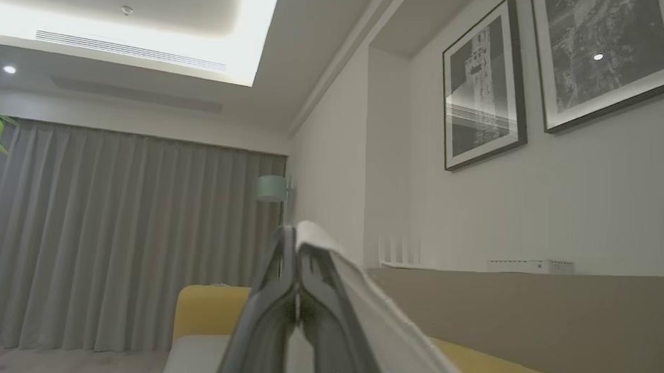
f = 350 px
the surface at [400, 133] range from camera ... 205 cm
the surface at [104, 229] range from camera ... 302 cm
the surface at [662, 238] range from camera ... 91 cm
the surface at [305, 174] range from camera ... 303 cm
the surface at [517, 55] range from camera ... 140 cm
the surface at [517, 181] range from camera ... 134 cm
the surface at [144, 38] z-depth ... 258 cm
